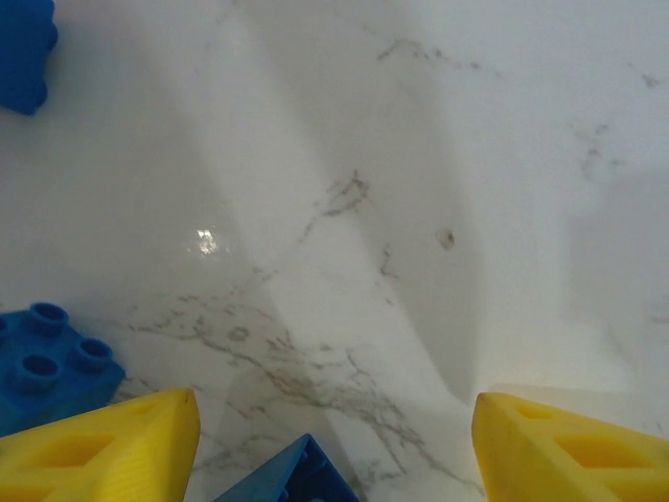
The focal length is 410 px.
- Relative to the blue lego at (x=300, y=475), is the small glossy blue plastic brick at (x=59, y=373) up or down in the image?
= up
- Would the small glossy blue plastic brick at (x=59, y=373) need to move right to be level horizontally with the gripper, the gripper staying put? (Y/N)
= Y
- left or right: which way does the blue lego at (x=300, y=475) go to reach the small glossy blue plastic brick at (x=59, y=373)?
= left
